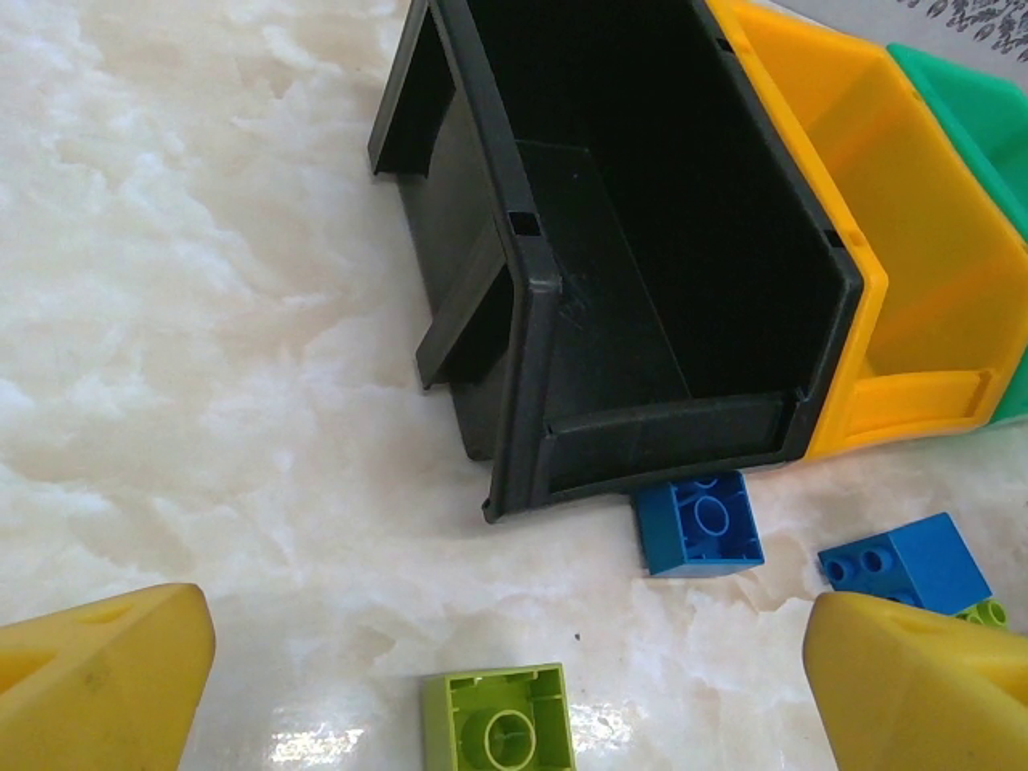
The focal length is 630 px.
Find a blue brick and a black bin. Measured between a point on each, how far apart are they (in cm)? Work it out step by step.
Blue brick: at (919, 562), depth ≈ 21.8 cm
Black bin: at (644, 285), depth ≈ 26.9 cm
Gap in the image plane ≈ 13.5 cm
Depth gap = 26.9 - 21.8 = 5.1 cm
Straight-line distance = sqrt(gap in the image plane^2 + depth gap^2) = sqrt(13.5^2 + 5.1^2) = 14.4 cm
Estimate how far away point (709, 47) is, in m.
0.230
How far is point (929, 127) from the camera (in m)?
0.280
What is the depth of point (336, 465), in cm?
18.5
